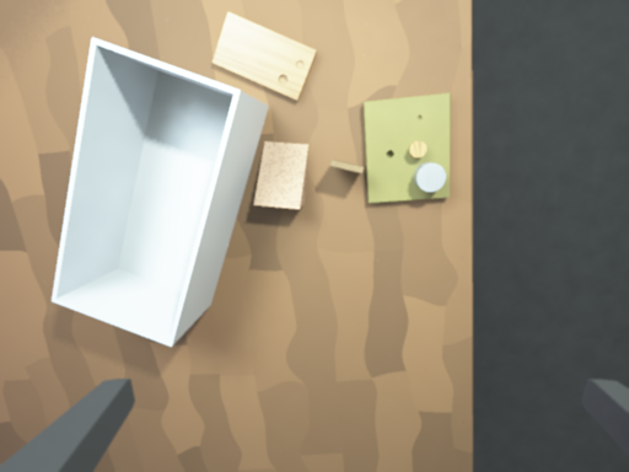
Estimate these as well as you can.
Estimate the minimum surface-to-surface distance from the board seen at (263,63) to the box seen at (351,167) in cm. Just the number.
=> 8.1
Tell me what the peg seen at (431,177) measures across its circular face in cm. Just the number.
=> 3.2
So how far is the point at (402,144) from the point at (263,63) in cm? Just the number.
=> 18.9
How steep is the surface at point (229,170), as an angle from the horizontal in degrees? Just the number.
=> 90
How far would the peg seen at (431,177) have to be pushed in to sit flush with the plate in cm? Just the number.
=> 2.3
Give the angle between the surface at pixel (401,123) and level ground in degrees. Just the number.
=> 0
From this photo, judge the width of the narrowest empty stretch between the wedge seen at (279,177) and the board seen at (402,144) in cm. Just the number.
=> 7.0
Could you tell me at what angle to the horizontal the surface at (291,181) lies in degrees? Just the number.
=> 29
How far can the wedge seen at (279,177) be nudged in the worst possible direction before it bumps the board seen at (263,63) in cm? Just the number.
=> 5.0
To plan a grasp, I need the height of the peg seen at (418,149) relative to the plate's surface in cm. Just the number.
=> 1.4
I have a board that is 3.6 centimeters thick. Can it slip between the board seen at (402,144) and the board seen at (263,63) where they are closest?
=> yes
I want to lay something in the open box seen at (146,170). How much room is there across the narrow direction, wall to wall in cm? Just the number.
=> 13.8
